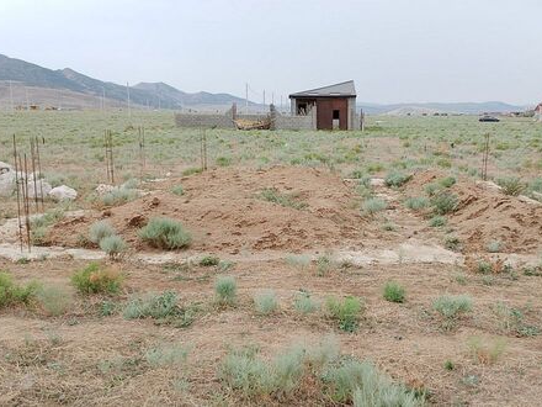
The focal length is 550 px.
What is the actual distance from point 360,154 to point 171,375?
19.1m

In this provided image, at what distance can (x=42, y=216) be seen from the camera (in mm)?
10770

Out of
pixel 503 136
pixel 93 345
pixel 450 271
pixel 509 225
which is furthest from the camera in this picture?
pixel 503 136

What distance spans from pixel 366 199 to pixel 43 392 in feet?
32.2

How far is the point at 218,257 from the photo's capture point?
8203 mm

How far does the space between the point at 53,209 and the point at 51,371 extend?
807 cm

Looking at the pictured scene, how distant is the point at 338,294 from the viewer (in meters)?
6.43

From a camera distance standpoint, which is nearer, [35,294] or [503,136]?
[35,294]

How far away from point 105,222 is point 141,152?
1350 cm

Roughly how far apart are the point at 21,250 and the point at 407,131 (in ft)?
115

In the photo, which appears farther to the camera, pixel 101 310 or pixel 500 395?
pixel 101 310

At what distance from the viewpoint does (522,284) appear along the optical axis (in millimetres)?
6991

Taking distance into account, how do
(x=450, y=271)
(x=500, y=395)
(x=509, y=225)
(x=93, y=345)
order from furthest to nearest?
(x=509, y=225), (x=450, y=271), (x=93, y=345), (x=500, y=395)

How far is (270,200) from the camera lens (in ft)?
37.5

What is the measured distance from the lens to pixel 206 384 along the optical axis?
4.22 metres

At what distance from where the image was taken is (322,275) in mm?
7263

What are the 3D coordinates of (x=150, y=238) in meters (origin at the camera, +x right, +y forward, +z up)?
(-1.89, 8.77, -0.56)

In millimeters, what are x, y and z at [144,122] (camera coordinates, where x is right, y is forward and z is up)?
(-11340, 49972, 7270)

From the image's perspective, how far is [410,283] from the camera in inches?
271

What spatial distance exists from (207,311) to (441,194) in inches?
309

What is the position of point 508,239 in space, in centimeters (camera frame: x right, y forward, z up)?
(389, 878, -60)

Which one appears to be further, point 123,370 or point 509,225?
point 509,225

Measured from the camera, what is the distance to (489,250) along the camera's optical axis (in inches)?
337
